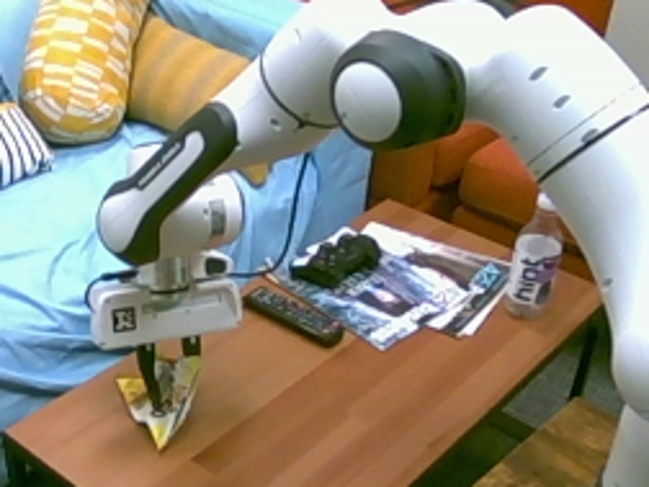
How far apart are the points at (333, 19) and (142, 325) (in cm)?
51.1
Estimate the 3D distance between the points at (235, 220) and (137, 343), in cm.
22.6
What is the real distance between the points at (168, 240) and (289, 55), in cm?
27.1
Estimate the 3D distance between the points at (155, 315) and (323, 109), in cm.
42.2
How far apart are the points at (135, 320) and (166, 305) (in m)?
0.05
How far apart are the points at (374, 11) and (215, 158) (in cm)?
21.5
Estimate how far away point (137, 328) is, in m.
1.31
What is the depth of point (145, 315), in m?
1.31
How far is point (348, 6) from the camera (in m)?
0.94
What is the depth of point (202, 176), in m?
1.06
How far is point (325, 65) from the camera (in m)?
0.96
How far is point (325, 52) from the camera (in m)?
0.95
